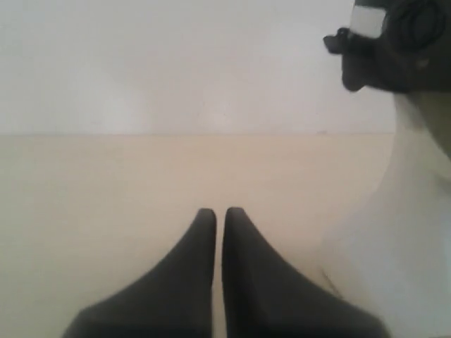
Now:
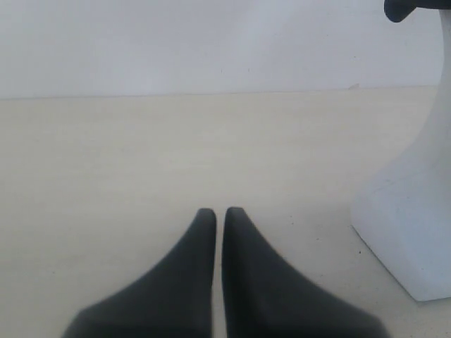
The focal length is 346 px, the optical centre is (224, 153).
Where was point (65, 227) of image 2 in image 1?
[35, 274]
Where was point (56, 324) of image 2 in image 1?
out of view
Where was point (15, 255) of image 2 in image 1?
out of view
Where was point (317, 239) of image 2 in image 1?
hidden
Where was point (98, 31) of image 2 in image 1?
[79, 73]
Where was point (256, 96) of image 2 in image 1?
[232, 139]
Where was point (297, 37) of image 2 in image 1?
[270, 86]
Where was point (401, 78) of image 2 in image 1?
[366, 125]
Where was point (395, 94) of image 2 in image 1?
[361, 140]
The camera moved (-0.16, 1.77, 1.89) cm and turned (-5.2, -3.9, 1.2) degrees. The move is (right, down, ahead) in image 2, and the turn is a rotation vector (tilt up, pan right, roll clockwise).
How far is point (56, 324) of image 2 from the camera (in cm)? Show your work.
Same point in image 1: out of view, so can't triangulate
Estimated depth: about 28.9 cm
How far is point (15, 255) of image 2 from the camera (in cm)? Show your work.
Same point in image 1: out of view, so can't triangulate
Estimated depth: about 34.9 cm
